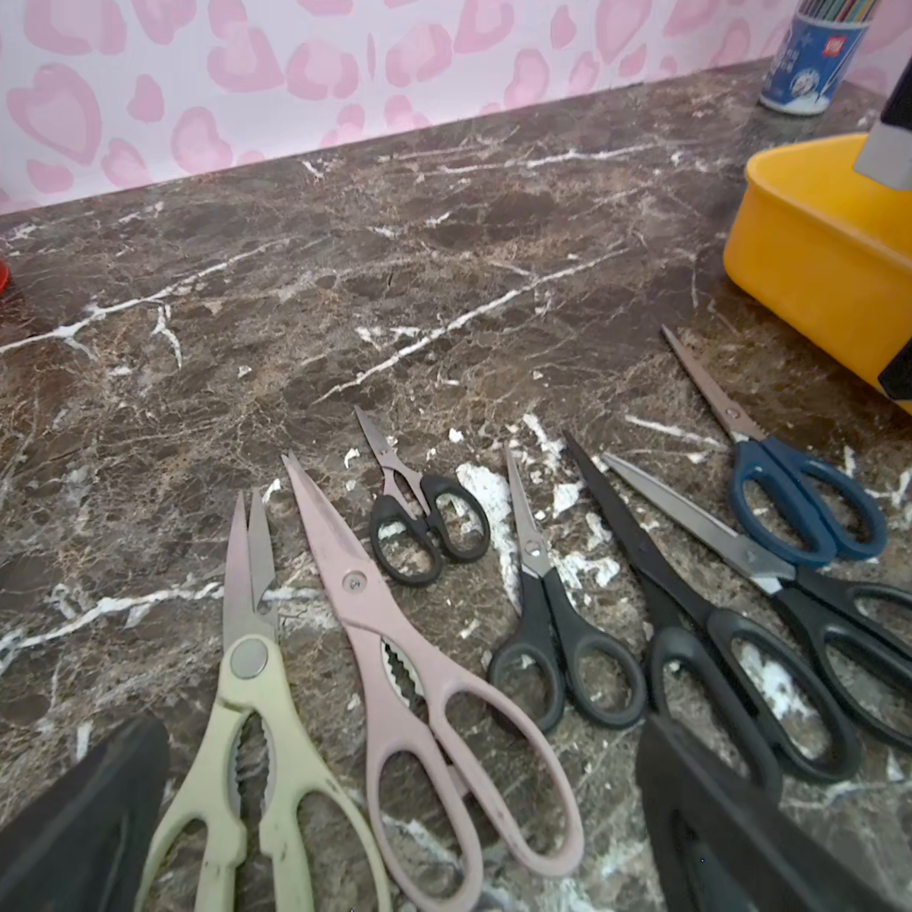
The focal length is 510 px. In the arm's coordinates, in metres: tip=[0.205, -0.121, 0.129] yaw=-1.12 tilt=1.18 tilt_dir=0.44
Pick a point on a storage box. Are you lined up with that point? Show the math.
Storage box: at (831, 238)
Where the gripper would land if lowered vertically: (397, 830)
Gap right in the image ≈ 0.240 m
Gap up in the image ≈ 0.244 m
Image right, in the arm's axes = (cos(yaw), sin(yaw)) = (cos(-1.12), sin(-1.12)) = (0.436, -0.900)
Image up, in the arm's axes = (-sin(yaw), cos(yaw)) = (0.900, 0.436)
Move = gap right · image right + gap up · image up = 0.240 · (0.436, -0.900) + 0.244 · (0.900, 0.436) = (0.324, -0.110) m
Goal = tip + move = (0.205, -0.121) + (0.324, -0.110) = (0.529, -0.231) m
Length of the move = √(0.324² + (-0.110)²) = 0.342 m
Lined up (within 0.02 m)? 0.342 ≥ 0.02, so no
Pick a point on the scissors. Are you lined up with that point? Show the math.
Scissors: at (542, 600)
Where the gripper would land if lowered vertically: (397, 830)
Gap right in the image ≈ 0.065 m
Gap up in the image ≈ 0.079 m
Image right, in the arm's axes = (cos(yaw), sin(yaw)) = (cos(-1.12), sin(-1.12)) = (0.436, -0.900)
Image up, in the arm's axes = (-sin(yaw), cos(yaw)) = (0.900, 0.436)
Move = gap right · image right + gap up · image up = 0.065 · (0.436, -0.900) + 0.079 · (0.900, 0.436) = (0.099, -0.024) m
Goal = tip + move = (0.205, -0.121) + (0.099, -0.024) = (0.304, -0.145) m
Length of the move = √(0.099² + (-0.024)²) = 0.102 m
Lined up (within 0.02 m)? 0.102 ≥ 0.02, so no
